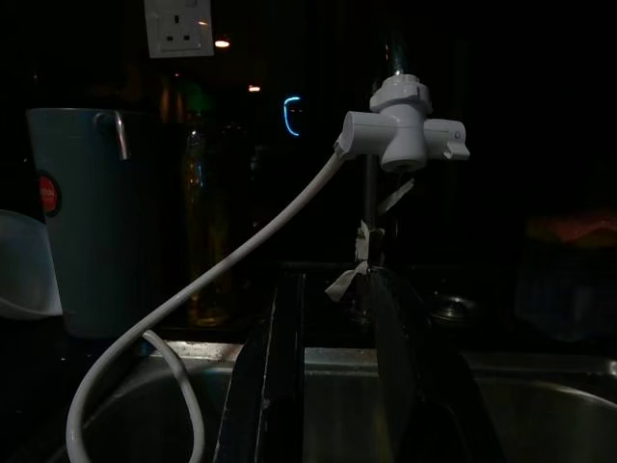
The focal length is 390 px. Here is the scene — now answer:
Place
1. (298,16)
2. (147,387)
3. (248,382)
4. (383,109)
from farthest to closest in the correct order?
1. (298,16)
2. (147,387)
3. (383,109)
4. (248,382)

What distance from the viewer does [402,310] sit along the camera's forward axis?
8.3cm

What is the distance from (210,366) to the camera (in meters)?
0.42

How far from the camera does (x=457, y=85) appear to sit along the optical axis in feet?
1.58

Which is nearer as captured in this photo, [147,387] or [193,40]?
[147,387]

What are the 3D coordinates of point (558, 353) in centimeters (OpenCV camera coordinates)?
(26.6, 13.9, 41.4)

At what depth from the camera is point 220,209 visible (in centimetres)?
43.6

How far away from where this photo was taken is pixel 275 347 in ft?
0.24

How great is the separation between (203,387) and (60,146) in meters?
0.28

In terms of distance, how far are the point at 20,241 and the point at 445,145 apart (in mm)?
518

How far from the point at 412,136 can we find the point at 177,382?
338mm

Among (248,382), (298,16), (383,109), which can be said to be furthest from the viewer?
(298,16)

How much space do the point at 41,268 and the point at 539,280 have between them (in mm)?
618

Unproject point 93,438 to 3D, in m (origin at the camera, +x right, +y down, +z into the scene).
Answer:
(-0.189, 0.185, 0.330)

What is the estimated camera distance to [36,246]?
19.67 inches

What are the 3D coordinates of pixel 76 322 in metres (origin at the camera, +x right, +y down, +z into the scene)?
(-0.255, 0.106, 0.414)

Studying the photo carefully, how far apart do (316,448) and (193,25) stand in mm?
525

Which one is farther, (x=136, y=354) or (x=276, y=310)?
(x=136, y=354)

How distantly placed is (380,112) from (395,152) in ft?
0.11

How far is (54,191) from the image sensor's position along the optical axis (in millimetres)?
378

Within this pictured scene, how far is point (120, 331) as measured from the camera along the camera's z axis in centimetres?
41.9

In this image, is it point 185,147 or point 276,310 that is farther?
point 185,147

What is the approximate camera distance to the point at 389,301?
8.9 cm
